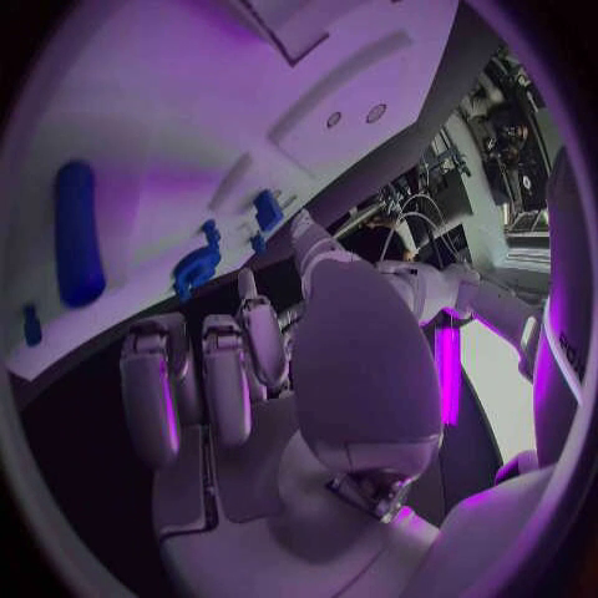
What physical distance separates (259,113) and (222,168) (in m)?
0.038

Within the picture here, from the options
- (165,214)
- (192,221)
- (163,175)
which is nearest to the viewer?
(163,175)

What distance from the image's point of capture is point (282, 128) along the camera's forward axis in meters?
0.089

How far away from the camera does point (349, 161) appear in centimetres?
18.6

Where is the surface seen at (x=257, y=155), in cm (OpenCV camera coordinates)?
(-2.7, -8.2, 10.1)

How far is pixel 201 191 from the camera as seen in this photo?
0.321 ft

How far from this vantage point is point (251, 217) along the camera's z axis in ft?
0.608

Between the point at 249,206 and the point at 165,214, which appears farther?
the point at 249,206

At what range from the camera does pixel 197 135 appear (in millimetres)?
60

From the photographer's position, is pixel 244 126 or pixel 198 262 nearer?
pixel 244 126

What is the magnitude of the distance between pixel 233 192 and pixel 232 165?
2.6 centimetres

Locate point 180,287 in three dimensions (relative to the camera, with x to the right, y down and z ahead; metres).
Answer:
(-0.147, -0.012, 0.185)

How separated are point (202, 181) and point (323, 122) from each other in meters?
0.092

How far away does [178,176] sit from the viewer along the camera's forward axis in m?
0.073

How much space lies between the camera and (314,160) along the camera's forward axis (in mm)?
140

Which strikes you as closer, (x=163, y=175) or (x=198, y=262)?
(x=163, y=175)

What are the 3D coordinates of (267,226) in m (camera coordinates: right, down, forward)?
(-0.024, -0.050, 0.137)

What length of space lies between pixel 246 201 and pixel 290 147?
59 mm

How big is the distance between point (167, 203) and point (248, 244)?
184 millimetres

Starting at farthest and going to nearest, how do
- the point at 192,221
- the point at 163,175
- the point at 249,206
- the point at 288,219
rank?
the point at 288,219
the point at 249,206
the point at 192,221
the point at 163,175

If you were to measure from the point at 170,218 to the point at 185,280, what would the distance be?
100 mm

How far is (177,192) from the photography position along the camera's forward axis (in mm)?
82

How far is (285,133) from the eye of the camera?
9.2cm
